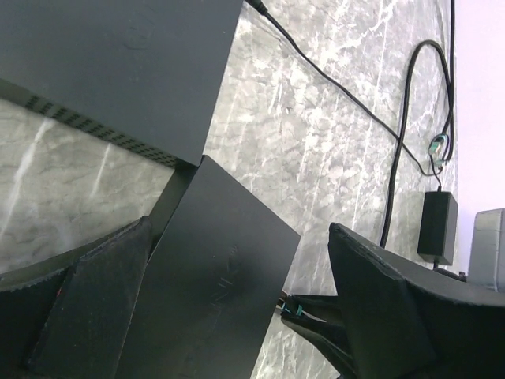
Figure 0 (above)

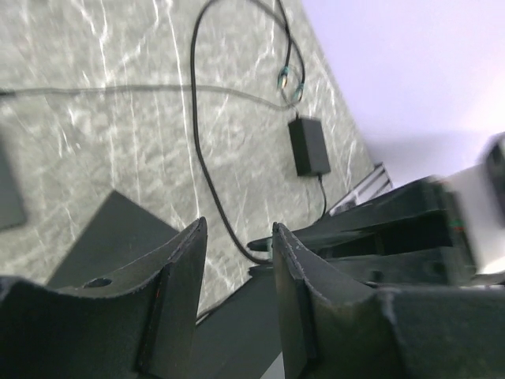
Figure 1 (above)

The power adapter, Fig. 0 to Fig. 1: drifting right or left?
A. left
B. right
A
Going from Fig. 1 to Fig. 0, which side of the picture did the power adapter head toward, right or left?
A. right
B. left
A
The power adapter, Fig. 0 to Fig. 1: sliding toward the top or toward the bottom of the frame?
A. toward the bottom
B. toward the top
B
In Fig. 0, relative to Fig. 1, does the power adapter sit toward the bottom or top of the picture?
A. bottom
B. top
A
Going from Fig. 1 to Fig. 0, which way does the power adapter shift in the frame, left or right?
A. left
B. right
B
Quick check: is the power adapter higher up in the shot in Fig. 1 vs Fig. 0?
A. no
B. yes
B
